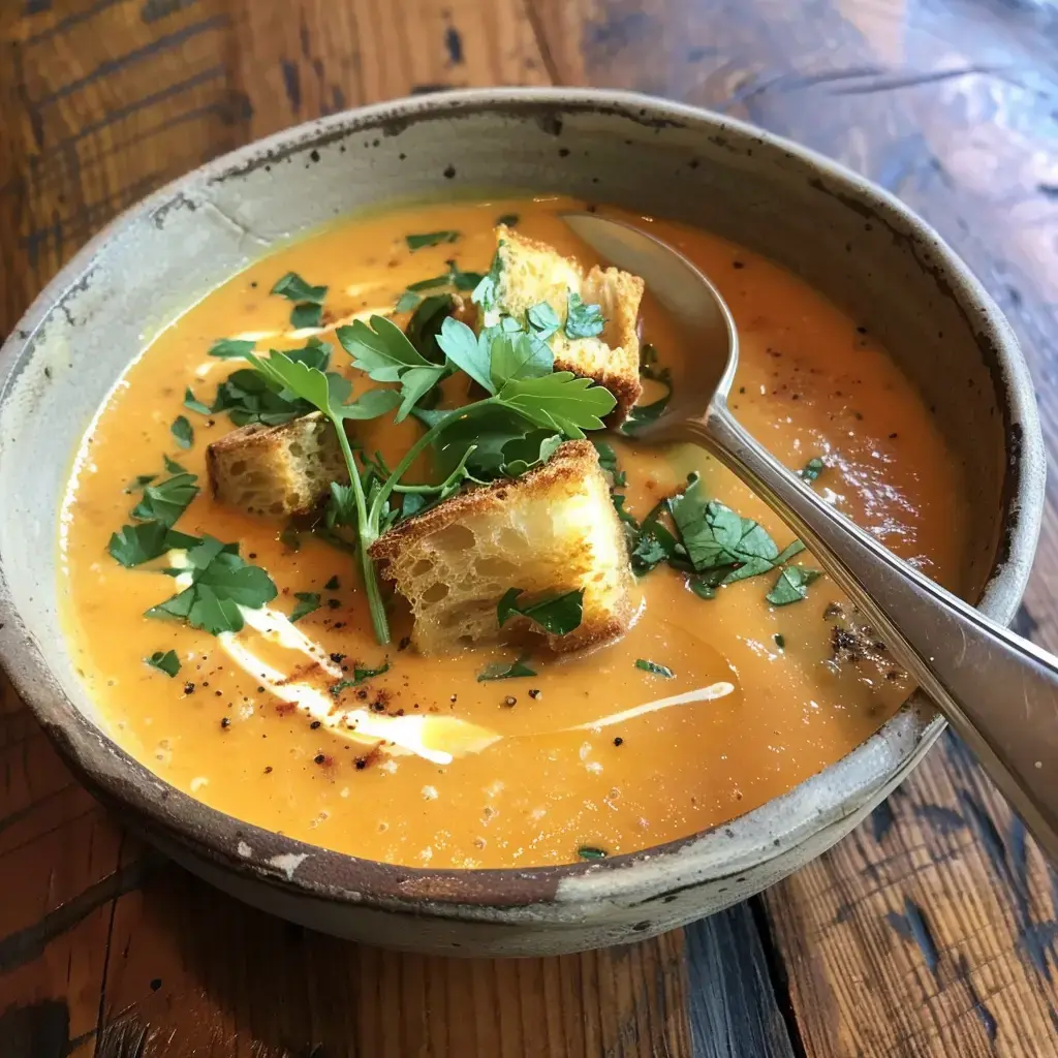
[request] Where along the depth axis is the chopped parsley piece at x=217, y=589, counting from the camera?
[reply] About 251 mm
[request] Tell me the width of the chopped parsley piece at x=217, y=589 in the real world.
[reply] About 20 mm
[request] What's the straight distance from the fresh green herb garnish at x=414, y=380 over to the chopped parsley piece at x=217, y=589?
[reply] About 46 mm
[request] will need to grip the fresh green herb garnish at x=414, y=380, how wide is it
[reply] About 50 mm
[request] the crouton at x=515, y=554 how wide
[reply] About 35 mm
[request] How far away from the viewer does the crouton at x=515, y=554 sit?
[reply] About 240 mm
